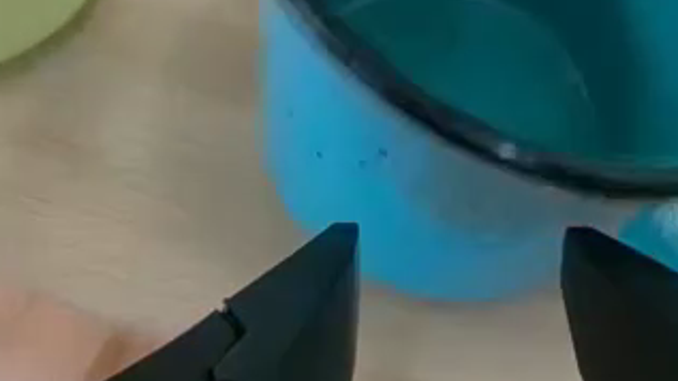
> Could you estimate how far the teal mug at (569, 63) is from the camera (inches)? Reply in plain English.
The range from the camera to the teal mug at (569, 63) is 7.1 in.
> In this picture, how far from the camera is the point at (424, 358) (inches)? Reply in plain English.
The point at (424, 358) is at a depth of 7.1 in.
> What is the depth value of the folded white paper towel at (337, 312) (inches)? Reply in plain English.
I can't answer that: there isn't a folded white paper towel in the photo.
